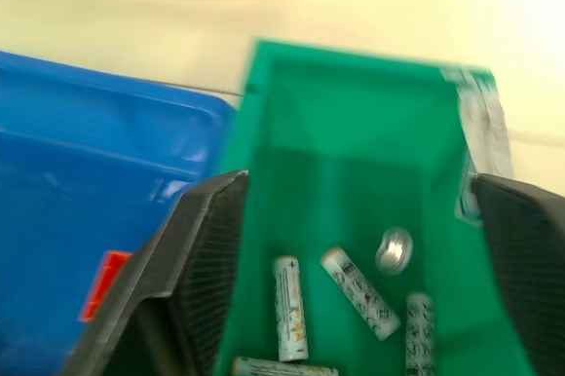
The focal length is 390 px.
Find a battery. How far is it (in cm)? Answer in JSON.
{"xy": [367, 302], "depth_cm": 20.1}
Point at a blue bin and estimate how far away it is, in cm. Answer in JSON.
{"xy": [70, 198], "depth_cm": 22.6}
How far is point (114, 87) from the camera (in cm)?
19.9
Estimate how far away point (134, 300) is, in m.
0.056
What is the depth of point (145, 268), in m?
0.060
